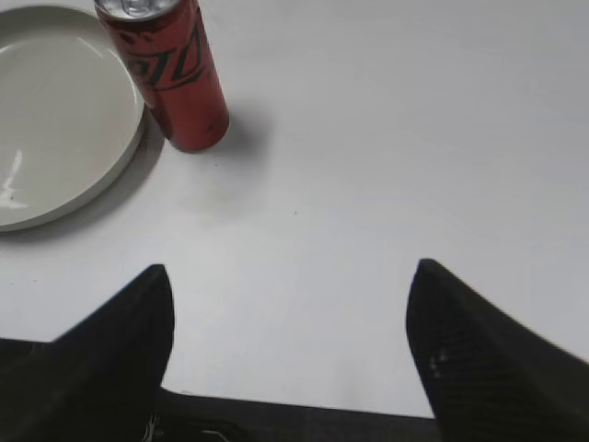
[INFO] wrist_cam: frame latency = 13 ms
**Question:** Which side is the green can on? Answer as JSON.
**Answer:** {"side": "left", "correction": "The can is red, not green."}

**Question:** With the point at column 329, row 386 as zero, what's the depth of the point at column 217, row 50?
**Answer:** 11.3 cm farther.

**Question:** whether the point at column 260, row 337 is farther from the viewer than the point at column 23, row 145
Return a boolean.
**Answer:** False

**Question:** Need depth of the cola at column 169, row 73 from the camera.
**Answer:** Roughly 29.2 cm.

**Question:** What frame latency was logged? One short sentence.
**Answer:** The logged frame latency was 13 ms.

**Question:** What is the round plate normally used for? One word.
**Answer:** Serving

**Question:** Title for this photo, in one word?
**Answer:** Tabletop

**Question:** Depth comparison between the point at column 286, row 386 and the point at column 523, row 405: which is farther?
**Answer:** The point at column 286, row 386 is deeper.

